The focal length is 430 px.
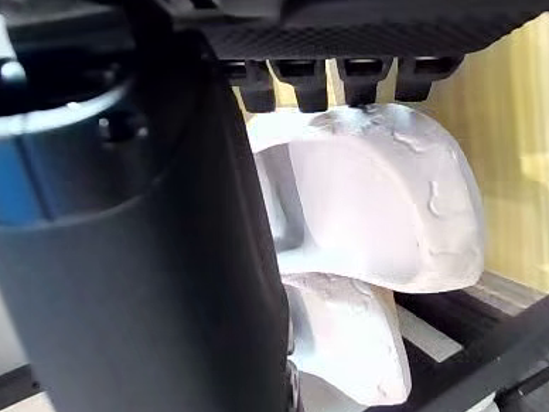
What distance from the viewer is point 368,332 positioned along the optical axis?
9.23 inches

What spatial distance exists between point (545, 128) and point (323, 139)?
237mm

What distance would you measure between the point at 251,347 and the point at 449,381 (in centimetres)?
23.5

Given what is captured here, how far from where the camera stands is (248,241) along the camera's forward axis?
0.064 meters

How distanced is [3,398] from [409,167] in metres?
0.505

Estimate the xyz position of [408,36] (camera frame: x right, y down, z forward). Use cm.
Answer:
(2.2, -2.8, 6.7)

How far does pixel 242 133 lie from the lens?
0.235 ft

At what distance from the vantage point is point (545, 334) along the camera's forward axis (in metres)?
0.279

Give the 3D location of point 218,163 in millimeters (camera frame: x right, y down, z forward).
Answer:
(-7, -6, 58)

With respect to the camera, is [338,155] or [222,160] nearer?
[222,160]

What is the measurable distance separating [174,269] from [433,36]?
0.054 m

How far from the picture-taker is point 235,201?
61 millimetres

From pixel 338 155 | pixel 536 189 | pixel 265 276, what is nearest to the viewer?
pixel 265 276

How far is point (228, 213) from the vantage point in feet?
0.194

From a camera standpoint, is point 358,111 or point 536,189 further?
point 536,189

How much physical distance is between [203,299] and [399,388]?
0.214 metres

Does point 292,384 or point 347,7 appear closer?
point 347,7

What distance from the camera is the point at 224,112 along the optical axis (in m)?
0.062

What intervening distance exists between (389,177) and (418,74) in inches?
1.69

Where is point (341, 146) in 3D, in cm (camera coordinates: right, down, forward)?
(2.4, -2.1, 14.8)

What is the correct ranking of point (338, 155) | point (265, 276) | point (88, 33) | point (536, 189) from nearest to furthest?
1. point (88, 33)
2. point (265, 276)
3. point (338, 155)
4. point (536, 189)

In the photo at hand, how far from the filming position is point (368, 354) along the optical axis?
0.243 m

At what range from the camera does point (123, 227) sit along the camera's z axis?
4.8cm
